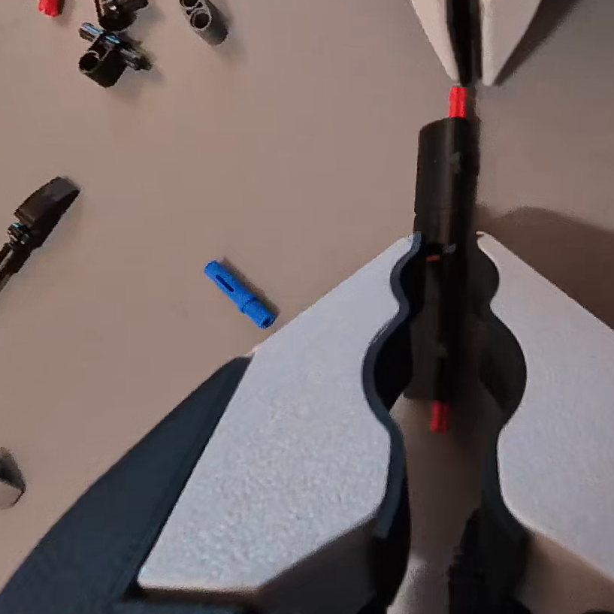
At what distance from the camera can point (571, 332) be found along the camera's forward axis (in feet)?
0.303

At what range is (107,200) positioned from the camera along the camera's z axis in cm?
19.9

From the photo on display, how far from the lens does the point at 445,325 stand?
0.148 metres

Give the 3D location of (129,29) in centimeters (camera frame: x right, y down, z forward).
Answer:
(-5.1, -8.6, 20.5)

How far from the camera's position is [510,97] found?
153 mm

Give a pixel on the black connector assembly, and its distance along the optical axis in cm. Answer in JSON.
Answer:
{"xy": [446, 182], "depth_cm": 14.9}

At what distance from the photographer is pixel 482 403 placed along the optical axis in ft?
0.481

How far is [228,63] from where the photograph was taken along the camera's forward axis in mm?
189

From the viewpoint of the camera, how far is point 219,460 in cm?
8.2

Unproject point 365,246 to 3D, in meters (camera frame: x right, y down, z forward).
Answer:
(0.017, -0.016, 0.165)

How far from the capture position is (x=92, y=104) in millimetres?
206
